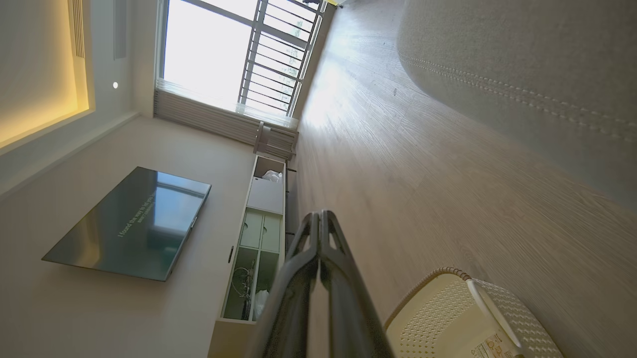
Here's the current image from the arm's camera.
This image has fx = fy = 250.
* **sensor-to-spot at 158,177 distance:** 2.21 meters.
* **the spot at 108,142 depth value:** 2.49 meters.
* **more distant of the spot at 254,210 / the spot at 464,131:** The spot at 254,210.
* **d(the spot at 301,132, the spot at 464,131):** 2.50 meters.
* **distance from camera to the spot at 236,254:** 1.57 meters.
* **nearest to cam (the spot at 301,132|the spot at 407,249):** The spot at 407,249.
* **the spot at 158,177 / the spot at 108,142 distance:** 0.86 meters.
